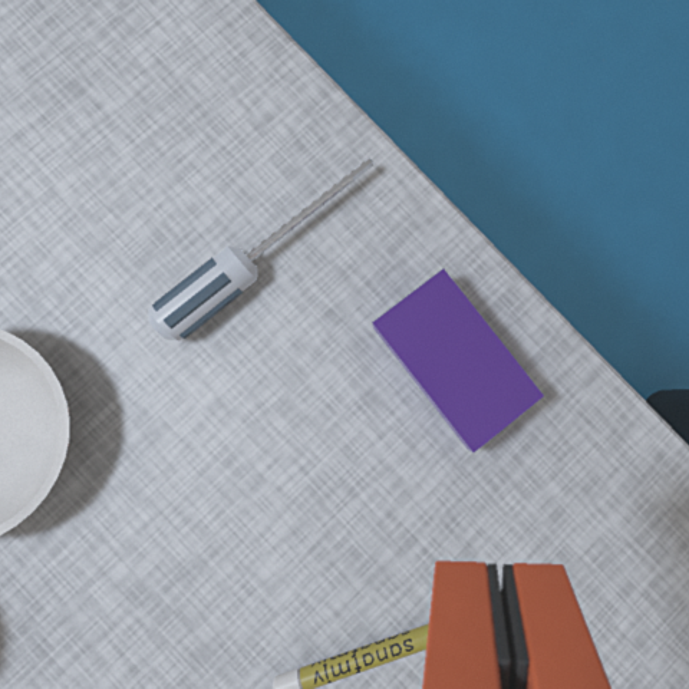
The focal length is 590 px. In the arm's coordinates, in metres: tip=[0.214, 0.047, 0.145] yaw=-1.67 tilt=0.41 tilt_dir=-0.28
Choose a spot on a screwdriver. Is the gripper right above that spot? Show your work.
Screwdriver: pixel (227, 274)
Going straight down, the gripper lands at: (430, 483)
Offset right in the picture ≈ -0.078 m
Offset up in the picture ≈ 0.077 m
Picture right, in the arm's axes = (cos(yaw), sin(yaw)) = (cos(-1.67), sin(-1.67)) = (-0.099, -0.995)
Picture up, in the arm's axes = (-sin(yaw), cos(yaw)) = (0.995, -0.099)
Move = offset right · picture right + offset up · picture up = -0.078 · (-0.099, -0.995) + 0.077 · (0.995, -0.099) = (0.084, 0.070) m
New position = tip + move = (0.214, 0.047) + (0.084, 0.070) = (0.298, 0.117) m
Distance to move = √(0.084² + 0.070²) = 0.109 m
Lined up (within 0.02 m)? 0.109 ≥ 0.02, so no
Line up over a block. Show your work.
Block: pixel (457, 361)
Going straight down, the gripper lands at: (430, 483)
Offset right in the picture ≈ 0.007 m
Offset up in the picture ≈ 0.047 m
Picture right, in the arm's axes = (cos(yaw), sin(yaw)) = (cos(-1.67), sin(-1.67)) = (-0.099, -0.995)
Picture up, in the arm's axes = (-sin(yaw), cos(yaw)) = (0.995, -0.099)
Move = offset right · picture right + offset up · picture up = 0.007 · (-0.099, -0.995) + 0.047 · (0.995, -0.099) = (0.046, -0.012) m
New position = tip + move = (0.214, 0.047) + (0.046, -0.012) = (0.260, 0.035) m
Distance to move = √(0.046² + (-0.012)²) = 0.048 m
Lined up before moving (within 0.02 m)? 0.048 ≥ 0.02, so no
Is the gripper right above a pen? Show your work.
Pen: pixel (355, 661)
Going straight down, the gripper lands at: (430, 483)
Offset right in the picture ≈ -0.026 m
Offset up in the picture ≈ -0.063 m
Picture right, in the arm's axes = (cos(yaw), sin(yaw)) = (cos(-1.67), sin(-1.67)) = (-0.099, -0.995)
Picture up, in the arm's axes = (-sin(yaw), cos(yaw)) = (0.995, -0.099)
Move = offset right · picture right + offset up · picture up = -0.026 · (-0.099, -0.995) + (-0.063) · (0.995, -0.099) = (-0.060, 0.032) m
New position = tip + move = (0.214, 0.047) + (-0.060, 0.032) = (0.154, 0.079) m
Distance to move = √((-0.060)² + 0.032²) = 0.068 m
Lined up (within 0.02 m)? 0.068 ≥ 0.02, so no
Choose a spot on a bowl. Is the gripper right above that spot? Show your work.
Bowl: pixel (10, 431)
Going straight down, the gripper lands at: (430, 483)
Offset right in the picture ≈ -0.156 m
Offset up in the picture ≈ 0.017 m
Picture right, in the arm's axes = (cos(yaw), sin(yaw)) = (cos(-1.67), sin(-1.67)) = (-0.099, -0.995)
Picture up, in the arm's axes = (-sin(yaw), cos(yaw)) = (0.995, -0.099)
Move = offset right · picture right + offset up · picture up = -0.156 · (-0.099, -0.995) + 0.017 · (0.995, -0.099) = (0.032, 0.154) m
New position = tip + move = (0.214, 0.047) + (0.032, 0.154) = (0.246, 0.201) m
Distance to move = √(0.032² + 0.154²) = 0.157 m
Lined up (within 0.02 m)? 0.157 ≥ 0.02, so no
